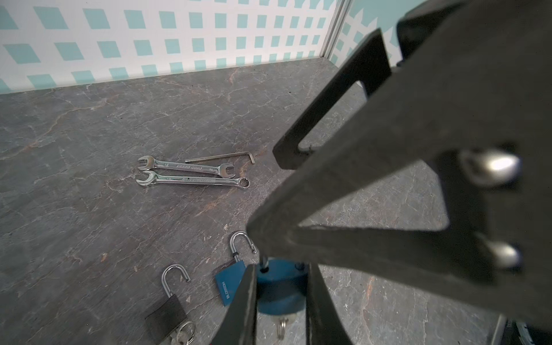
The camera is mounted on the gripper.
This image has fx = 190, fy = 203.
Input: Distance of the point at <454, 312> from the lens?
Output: 29 centimetres
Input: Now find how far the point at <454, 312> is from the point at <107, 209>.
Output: 52 centimetres
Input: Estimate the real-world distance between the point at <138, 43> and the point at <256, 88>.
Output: 26 centimetres
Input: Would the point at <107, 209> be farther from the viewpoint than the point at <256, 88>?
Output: no
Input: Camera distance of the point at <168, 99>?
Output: 40 centimetres
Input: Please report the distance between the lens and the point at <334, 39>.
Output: 71 centimetres
